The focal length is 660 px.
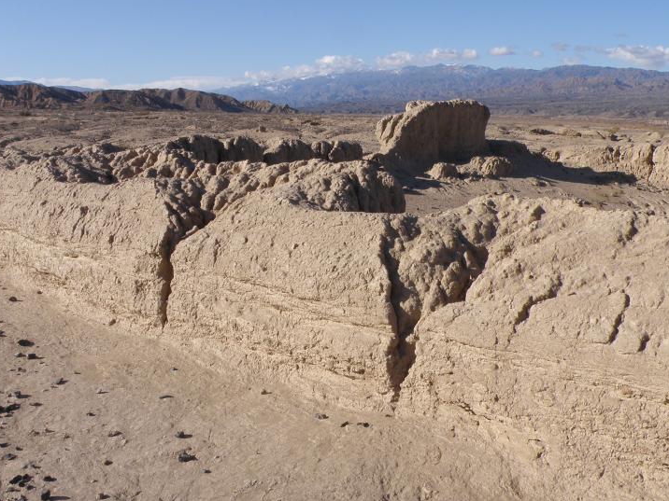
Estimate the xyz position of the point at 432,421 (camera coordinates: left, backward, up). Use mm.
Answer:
(-695, -4692, -1217)

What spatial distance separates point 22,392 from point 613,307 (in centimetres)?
466

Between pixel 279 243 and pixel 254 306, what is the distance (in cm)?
58

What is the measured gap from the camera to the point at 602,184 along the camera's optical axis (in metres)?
15.9

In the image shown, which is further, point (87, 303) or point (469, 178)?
point (469, 178)

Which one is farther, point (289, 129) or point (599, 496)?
point (289, 129)

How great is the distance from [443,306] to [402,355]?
0.49 m

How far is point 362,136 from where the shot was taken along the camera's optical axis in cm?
3111

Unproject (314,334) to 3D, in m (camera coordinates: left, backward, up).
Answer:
(0.16, -5.19, -0.66)

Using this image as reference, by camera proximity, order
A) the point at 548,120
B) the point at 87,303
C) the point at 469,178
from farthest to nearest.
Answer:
the point at 548,120, the point at 469,178, the point at 87,303

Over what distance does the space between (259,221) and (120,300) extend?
1.83 meters

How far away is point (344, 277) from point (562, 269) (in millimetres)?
1560

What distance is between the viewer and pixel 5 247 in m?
8.14

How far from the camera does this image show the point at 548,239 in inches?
185

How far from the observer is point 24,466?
4527 millimetres

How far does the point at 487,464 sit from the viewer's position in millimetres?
4283

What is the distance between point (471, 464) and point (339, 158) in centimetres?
1030

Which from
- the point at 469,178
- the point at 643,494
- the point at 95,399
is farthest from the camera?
the point at 469,178

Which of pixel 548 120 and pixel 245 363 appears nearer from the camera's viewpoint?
pixel 245 363

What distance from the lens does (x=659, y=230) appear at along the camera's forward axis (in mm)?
4169

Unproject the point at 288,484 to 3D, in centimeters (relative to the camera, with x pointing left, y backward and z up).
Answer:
(30, -424, -150)

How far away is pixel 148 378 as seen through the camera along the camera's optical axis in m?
5.77

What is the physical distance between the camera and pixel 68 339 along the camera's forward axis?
6619mm
